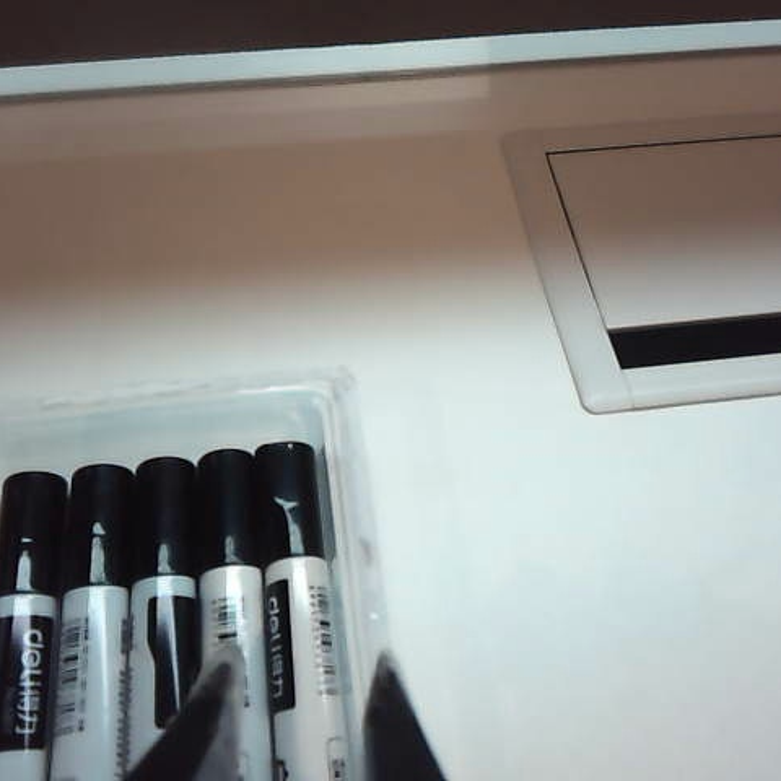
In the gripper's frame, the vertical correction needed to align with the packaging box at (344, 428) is 0.028 m down.
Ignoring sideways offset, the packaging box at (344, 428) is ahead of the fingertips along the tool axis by 0.108 m.
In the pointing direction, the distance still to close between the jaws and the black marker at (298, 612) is 0.059 m.
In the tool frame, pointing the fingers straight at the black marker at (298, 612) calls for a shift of 0.009 m left and 0.047 m down.
